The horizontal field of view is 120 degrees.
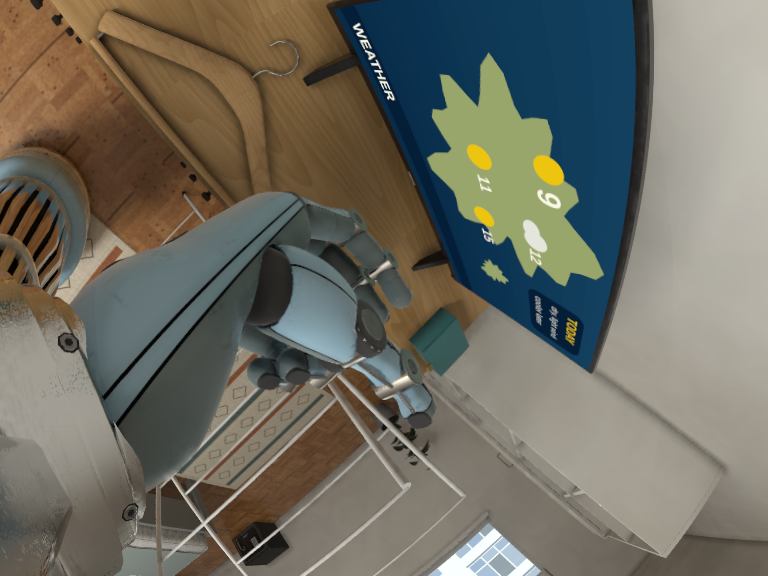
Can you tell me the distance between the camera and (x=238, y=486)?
230.7 centimetres

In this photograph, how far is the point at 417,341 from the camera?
1.05 m

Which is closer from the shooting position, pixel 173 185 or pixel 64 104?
pixel 64 104

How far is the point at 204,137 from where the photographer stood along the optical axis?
46.6 centimetres

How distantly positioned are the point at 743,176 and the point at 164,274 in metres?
0.57

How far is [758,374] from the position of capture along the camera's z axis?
44.4 cm

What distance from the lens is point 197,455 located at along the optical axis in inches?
75.19

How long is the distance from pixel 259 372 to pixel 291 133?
50.5 centimetres

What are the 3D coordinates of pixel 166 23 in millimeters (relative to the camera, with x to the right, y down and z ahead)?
(-291, -353, 341)

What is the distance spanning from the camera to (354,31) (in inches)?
17.01

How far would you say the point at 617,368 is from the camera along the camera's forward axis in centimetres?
95.0

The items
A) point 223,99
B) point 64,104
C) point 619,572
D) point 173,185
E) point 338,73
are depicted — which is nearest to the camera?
point 223,99

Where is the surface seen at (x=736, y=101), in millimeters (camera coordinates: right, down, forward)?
(405, -214, 243)

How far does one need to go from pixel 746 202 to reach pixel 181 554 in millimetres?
2564

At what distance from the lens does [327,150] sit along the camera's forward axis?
0.61 meters

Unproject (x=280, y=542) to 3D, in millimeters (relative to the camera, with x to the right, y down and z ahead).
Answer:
(-943, 2319, 2708)

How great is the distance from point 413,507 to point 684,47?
124.04 inches

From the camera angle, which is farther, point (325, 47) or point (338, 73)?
point (338, 73)

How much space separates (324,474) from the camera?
9.787 feet

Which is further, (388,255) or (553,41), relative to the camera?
(553,41)

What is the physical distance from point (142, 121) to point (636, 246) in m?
1.47

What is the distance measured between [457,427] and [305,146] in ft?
9.21

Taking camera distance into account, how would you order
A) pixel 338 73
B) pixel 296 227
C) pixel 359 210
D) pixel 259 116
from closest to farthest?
pixel 296 227
pixel 259 116
pixel 338 73
pixel 359 210
